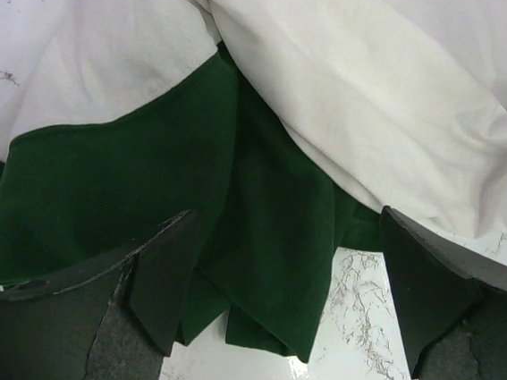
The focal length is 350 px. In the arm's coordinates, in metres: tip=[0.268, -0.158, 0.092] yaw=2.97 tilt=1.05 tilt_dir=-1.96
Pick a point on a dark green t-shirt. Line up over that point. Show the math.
Dark green t-shirt: pixel (117, 164)
Spot straight below the gripper: (252, 219)
Error right in the picture ≈ -0.073 m
Error up in the picture ≈ 0.028 m
Picture right, in the arm's axes = (cos(yaw), sin(yaw)) = (cos(2.97), sin(2.97)) = (-0.985, 0.171)
Picture up, in the arm's axes = (-sin(yaw), cos(yaw)) = (-0.171, -0.985)
Move = error right × picture right + error up × picture up = -0.073 × (-0.985, 0.171) + 0.028 × (-0.171, -0.985) = (0.067, -0.040) m
New position = tip + move = (0.268, -0.158) + (0.067, -0.040) = (0.335, -0.198) m
Length of the move = √(0.067² + (-0.040)²) = 0.078 m
Lined up before the move (within 0.02 m)? 0.078 ≥ 0.02, so no
